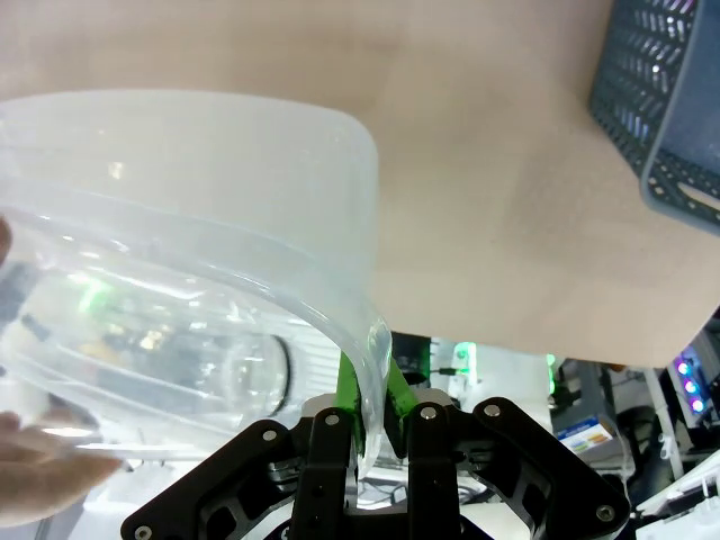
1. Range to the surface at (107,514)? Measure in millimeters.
806 millimetres
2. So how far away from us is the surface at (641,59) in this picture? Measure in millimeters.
190 millimetres
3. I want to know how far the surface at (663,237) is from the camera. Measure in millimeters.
340 millimetres
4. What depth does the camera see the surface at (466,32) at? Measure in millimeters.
255 millimetres
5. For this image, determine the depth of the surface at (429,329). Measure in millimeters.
465 millimetres
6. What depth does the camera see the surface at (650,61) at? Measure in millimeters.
179 millimetres
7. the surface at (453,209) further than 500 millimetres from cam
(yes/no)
No
